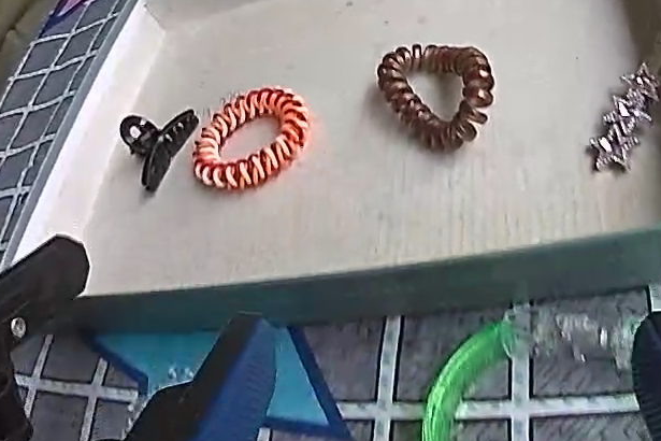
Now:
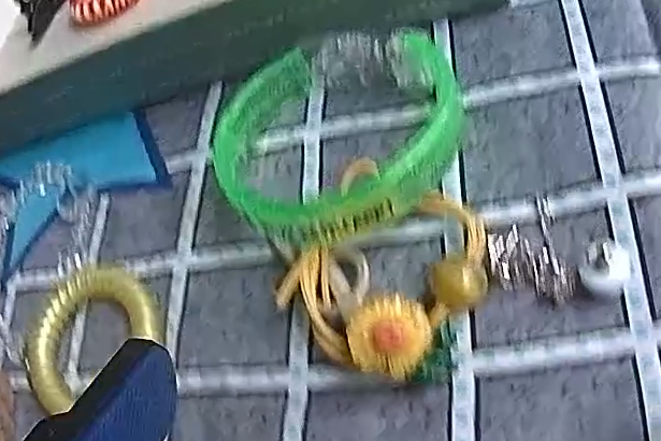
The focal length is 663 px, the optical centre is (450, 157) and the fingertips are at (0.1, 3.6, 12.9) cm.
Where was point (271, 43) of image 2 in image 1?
[469, 296]
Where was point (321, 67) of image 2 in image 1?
[533, 340]
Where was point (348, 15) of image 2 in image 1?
[565, 281]
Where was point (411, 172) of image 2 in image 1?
out of view
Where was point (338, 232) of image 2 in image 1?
out of view
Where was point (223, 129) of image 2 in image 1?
[430, 416]
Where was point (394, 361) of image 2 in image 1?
out of view
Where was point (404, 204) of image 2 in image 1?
out of view
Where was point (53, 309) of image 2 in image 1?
out of view
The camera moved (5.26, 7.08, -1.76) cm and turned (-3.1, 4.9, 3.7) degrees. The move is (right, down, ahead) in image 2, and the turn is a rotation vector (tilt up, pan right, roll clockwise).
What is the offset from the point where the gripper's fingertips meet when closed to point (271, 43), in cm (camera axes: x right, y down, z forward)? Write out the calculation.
In image 1: (469, 296)
Lens distortion: small
Without the rotation = (469, 296) rotated by (3.1, -4.9, -3.7) degrees = (420, 259)
Disparity in y = 259 − 43 = 216 px
Pixels from centre = 259 − 157 = 102 px
Depth = (focal length × move down − pixels from centre × move ahead) ÷ disparity = (663 × 7.08 − 102 × (-1.76)) ÷ 216 = (4694.04 − (-179.52)) ÷ 216 = 4873.56 ÷ 216 = 22.6 cm
Right of the camera ≈ -6.3 cm
Down from the camera ≈ -4.0 cm
From the fingertips = (right, down, depth) − fingertips = (-6.3, -4.0, 22.6) − (0.1, 3.6, 12.9) = (-6.4, -7.6, 9.7) cm
Would closing now pinch that exact spot? no
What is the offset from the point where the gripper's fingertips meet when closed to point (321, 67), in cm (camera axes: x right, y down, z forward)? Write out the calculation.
In image 1: (533, 340)
Lens distortion: small
Without the rotation = (533, 340) rotated by (3.1, -4.9, -3.7) degrees = (485, 297)
Disparity in y = 297 − 67 = 230 px
Pixels from centre = 297 − 157 = 140 px
Depth = (focal length × move down − pixels from centre × move ahead) ÷ disparity = (663 × 7.08 − 140 × (-1.76)) ÷ 230 = (4694.04 − (-246.4)) ÷ 230 = 4940.44 ÷ 230 = 21.5 cm
Right of the camera = (x − centre x) × depth ÷ focal length = (321 − 450) × 21.5 ÷ 663 = -4.2 cm
Down from the camera = (y − centre y) × depth ÷ focal length = (67 − 157) × 21.5 ÷ 663 = -2.9 cm
From the fingertips = (right, down, depth) − fingertips = (-4.2, -2.9, 21.5) − (0.1, 3.6, 12.9) = (-4.3, -6.5, 8.6) cm
Would closing now pinch that exact spot? no
